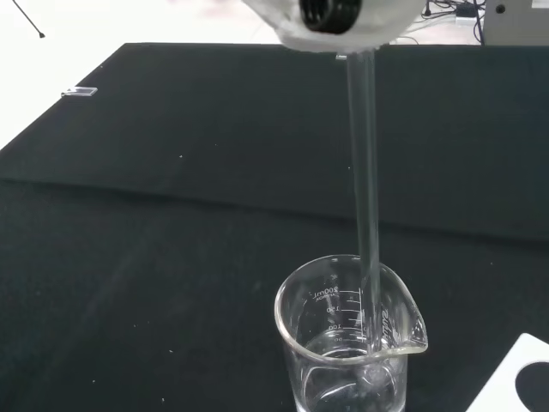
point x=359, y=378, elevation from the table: 0.055 m.
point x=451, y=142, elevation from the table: 0.000 m.
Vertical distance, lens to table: 0.307 m.
